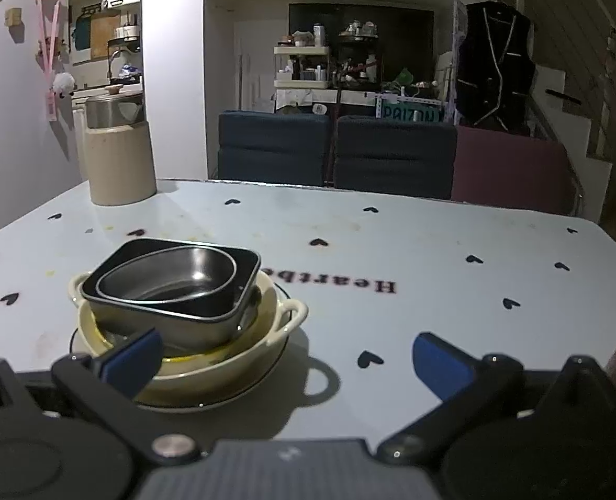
depth from camera for point (240, 138)
Report lengths in centimeters.
120.3 cm

depth from camera for point (247, 38)
Report lengths in centimeters.
239.7 cm

depth from camera for point (261, 19)
Report lengths in centimeters.
232.4 cm

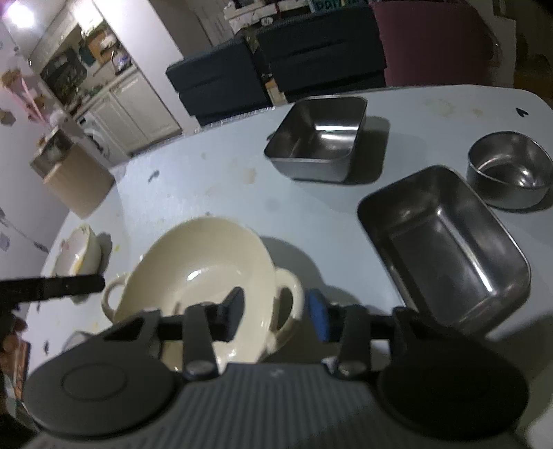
depth from camera for point (109, 83)
Report lengths in centimeters.
175.0 cm

depth from camera for point (212, 391)
Report lengths in centimeters.
4.8 cm

depth from camera for point (185, 96)
Report lengths in centimeters.
85.4 cm

